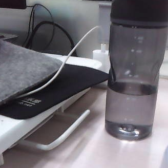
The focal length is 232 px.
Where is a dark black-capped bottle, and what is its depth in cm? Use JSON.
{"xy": [133, 69], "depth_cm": 27.9}
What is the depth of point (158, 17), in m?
0.257
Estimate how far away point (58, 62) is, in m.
0.340
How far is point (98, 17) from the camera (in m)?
0.559
